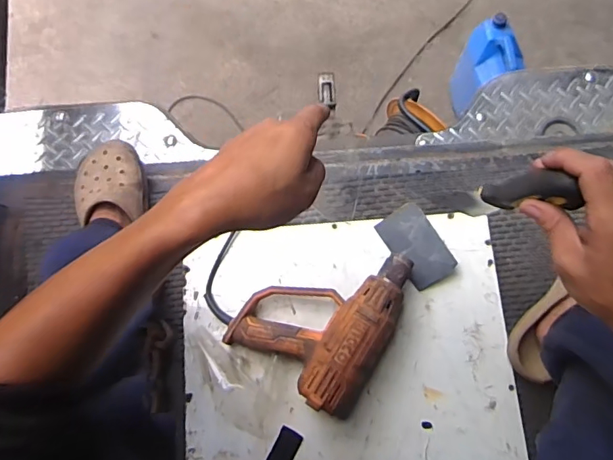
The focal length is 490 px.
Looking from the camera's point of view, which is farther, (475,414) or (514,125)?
(514,125)

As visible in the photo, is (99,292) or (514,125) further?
(514,125)

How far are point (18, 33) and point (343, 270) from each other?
1.97 meters

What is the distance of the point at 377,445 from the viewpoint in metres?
0.67

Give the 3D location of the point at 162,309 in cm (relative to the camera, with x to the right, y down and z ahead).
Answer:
(-21.5, 11.9, 72.5)

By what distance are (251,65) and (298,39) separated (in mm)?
207

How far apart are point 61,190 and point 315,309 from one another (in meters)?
0.47

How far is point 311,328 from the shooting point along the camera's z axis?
27.53 inches

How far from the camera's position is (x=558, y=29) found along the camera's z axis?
164.9 centimetres

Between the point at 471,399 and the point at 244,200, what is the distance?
53.6 cm

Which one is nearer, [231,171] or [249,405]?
[231,171]

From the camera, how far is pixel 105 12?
6.666ft

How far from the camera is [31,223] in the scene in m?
0.73

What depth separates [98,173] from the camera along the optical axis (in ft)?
2.38

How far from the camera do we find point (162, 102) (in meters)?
1.79

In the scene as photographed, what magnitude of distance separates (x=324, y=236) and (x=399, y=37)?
1.62 m

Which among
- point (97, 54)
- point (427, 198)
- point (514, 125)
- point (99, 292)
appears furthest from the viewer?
point (97, 54)

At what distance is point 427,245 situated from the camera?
714 millimetres

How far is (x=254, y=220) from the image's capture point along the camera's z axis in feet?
1.00

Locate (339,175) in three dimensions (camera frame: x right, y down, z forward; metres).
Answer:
(0.052, -0.086, 0.769)

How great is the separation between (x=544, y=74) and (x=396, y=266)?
560mm

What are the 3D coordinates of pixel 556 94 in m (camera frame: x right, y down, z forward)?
(0.483, -0.261, 0.942)

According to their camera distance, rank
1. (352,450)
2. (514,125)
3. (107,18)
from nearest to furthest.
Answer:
(352,450)
(514,125)
(107,18)
